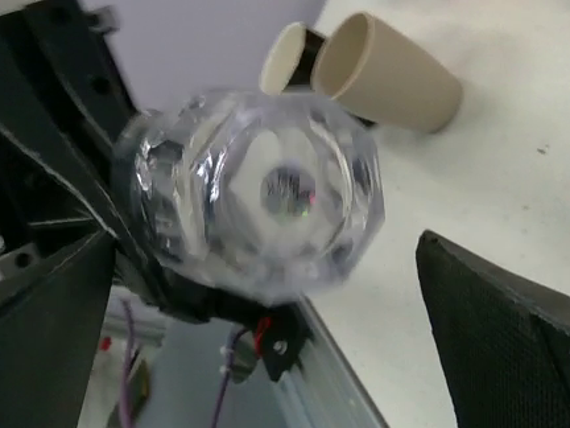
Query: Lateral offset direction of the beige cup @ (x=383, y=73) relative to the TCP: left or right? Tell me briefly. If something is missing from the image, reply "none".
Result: I'd say right.
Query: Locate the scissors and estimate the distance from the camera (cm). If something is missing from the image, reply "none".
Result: none
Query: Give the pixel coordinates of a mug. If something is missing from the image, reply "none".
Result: (x=290, y=60)
